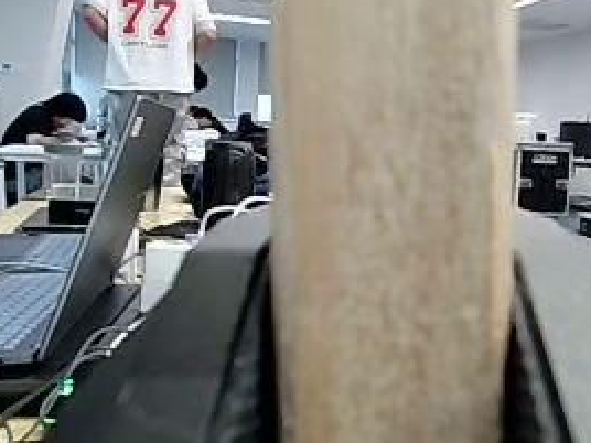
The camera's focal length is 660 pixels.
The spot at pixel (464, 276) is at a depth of 6.1 centimetres.
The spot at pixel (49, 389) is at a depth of 54.3 centimetres.
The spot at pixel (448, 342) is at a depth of 6.2 centimetres.
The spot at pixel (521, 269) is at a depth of 6.9 centimetres.
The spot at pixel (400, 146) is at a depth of 6.0 centimetres.
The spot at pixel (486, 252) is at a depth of 6.1 centimetres.
